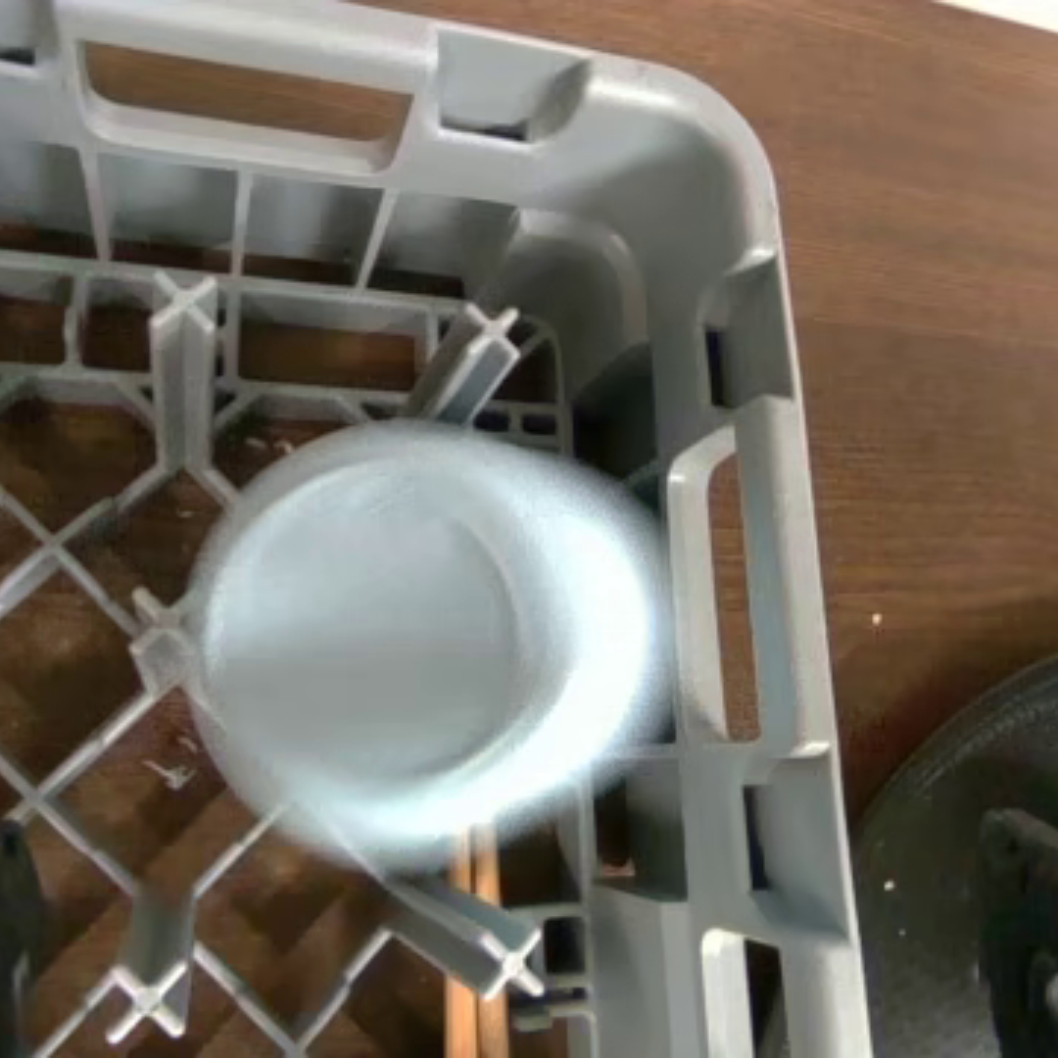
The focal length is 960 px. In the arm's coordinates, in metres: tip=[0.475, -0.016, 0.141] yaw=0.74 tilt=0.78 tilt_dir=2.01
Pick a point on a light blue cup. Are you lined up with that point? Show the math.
Light blue cup: pixel (424, 645)
Going straight down, the gripper lands at: (337, 831)
Error right in the image ~ 0.001 m
Error up in the image ~ 0.031 m
Image right, in the arm's axes = (cos(yaw), sin(yaw)) = (cos(0.74), sin(0.74)) = (0.738, 0.674)
Image up, in the arm's axes = (-sin(yaw), cos(yaw)) = (-0.674, 0.738)
Move = error right * image right + error up * image up = 0.001 * (0.738, 0.674) + 0.031 * (-0.674, 0.738) = (-0.020, 0.024) m
New position = tip + move = (0.475, -0.016) + (-0.020, 0.024) = (0.455, 0.008) m
Distance to move = sqrt((-0.020)**2 + 0.024**2) = 0.031 m
Lined up (within 0.02 m)? 0.031 >= 0.02, so no
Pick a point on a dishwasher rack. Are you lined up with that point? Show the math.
Dishwasher rack: pixel (745, 268)
Going straight down, the gripper lands at: (337, 831)
Error right in the image ~ 0.064 m
Error up in the image ~ 0.110 m
Image right, in the arm's axes = (cos(yaw), sin(yaw)) = (cos(0.74), sin(0.74)) = (0.738, 0.674)
Image up, in the arm's axes = (-sin(yaw), cos(yaw)) = (-0.674, 0.738)
Move = error right * image right + error up * image up = 0.064 * (0.738, 0.674) + 0.110 * (-0.674, 0.738) = (-0.027, 0.124) m
New position = tip + move = (0.475, -0.016) + (-0.027, 0.124) = (0.448, 0.108) m
Distance to move = sqrt((-0.027)**2 + 0.124**2) = 0.127 m
Lined up (within 0.02 m)? 0.127 >= 0.02, so no
